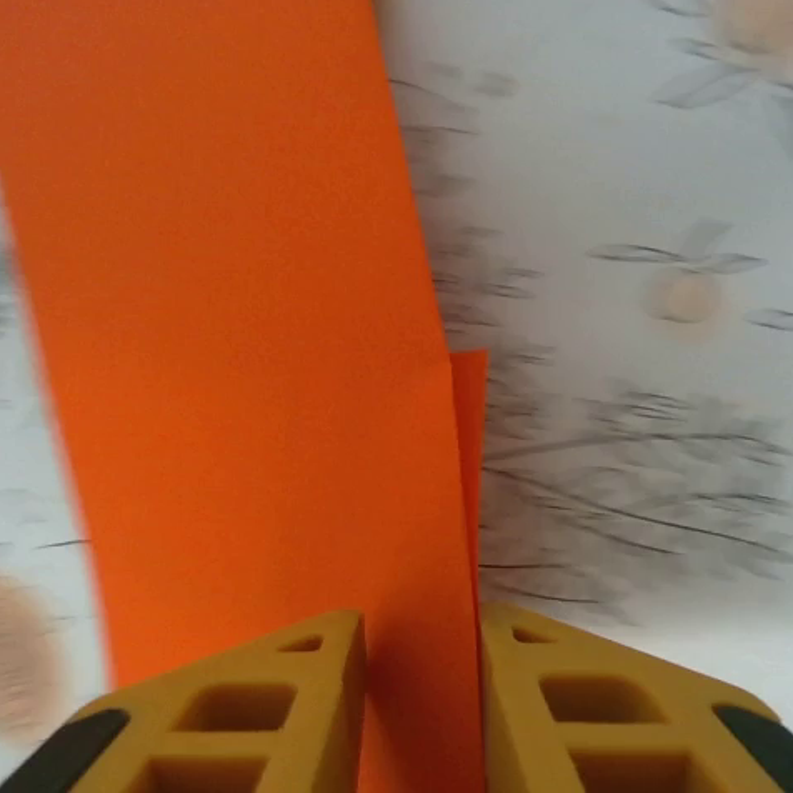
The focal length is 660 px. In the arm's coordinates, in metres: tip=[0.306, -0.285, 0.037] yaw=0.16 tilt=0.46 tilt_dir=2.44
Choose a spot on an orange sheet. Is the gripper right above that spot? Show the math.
Orange sheet: pixel (202, 172)
Where the gripper would land: (451, 588)
Gap right in the image: about -0.051 m
Gap up in the image: about 0.075 m
Image right, in the arm's axes = (cos(yaw), sin(yaw)) = (cos(0.16), sin(0.16)) = (0.987, 0.159)
Image up, in the arm's axes = (-sin(yaw), cos(yaw)) = (-0.159, 0.987)
Move = gap right * image right + gap up * image up = -0.051 * (0.987, 0.159) + 0.075 * (-0.159, 0.987) = (-0.062, 0.066) m
Target = tip + move = (0.306, -0.285) + (-0.062, 0.066) = (0.244, -0.219) m
Length of the move = sqrt((-0.062)^2 + 0.066^2) = 0.091 m
Lined up (within 0.02 m)? 0.091 >= 0.02, so no
